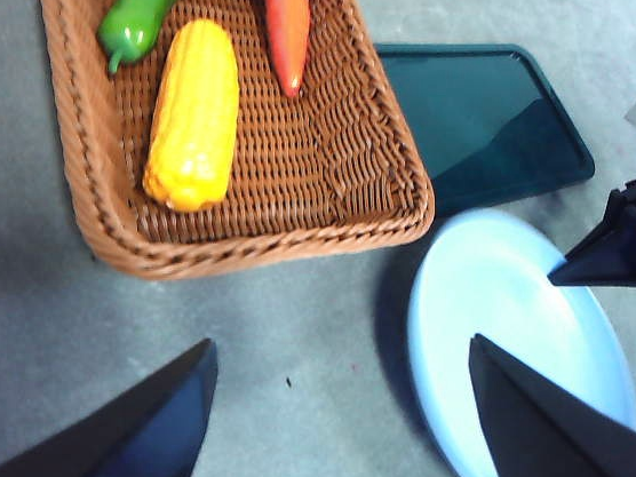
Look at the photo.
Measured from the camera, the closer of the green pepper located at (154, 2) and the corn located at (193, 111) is the corn.
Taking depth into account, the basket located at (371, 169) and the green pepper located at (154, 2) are seven inches apart.
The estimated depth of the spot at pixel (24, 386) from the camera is ten inches.
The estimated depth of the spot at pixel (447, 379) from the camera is thirteen inches.
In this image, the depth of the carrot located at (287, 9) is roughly fourteen inches.
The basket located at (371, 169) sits thirteen inches from the camera.
